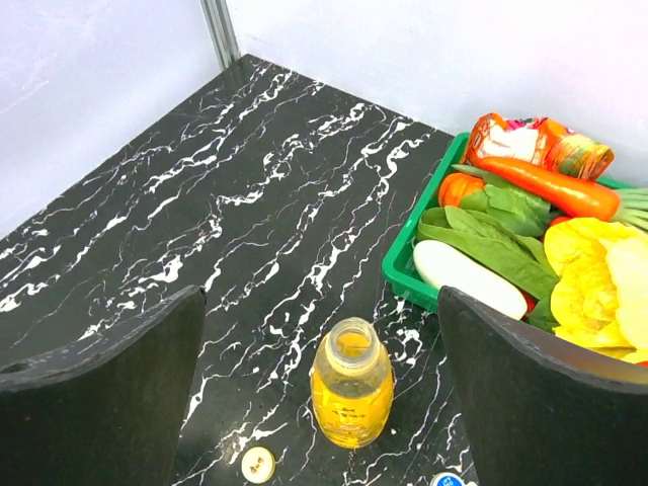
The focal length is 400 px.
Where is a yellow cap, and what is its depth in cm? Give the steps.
Location: (257, 463)
Endpoints: (241, 465), (274, 465)
Apparent span = 274 - 241 = 33 px
Real span ~ 3.2 cm
Depth = focal length * real span / apparent span = 400 * 3.2 / 33 = 38.8 cm
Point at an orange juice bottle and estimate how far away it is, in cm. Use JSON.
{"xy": [351, 379], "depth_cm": 22.7}
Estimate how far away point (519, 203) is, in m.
0.431
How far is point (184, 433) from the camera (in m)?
0.397
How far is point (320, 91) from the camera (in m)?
0.679
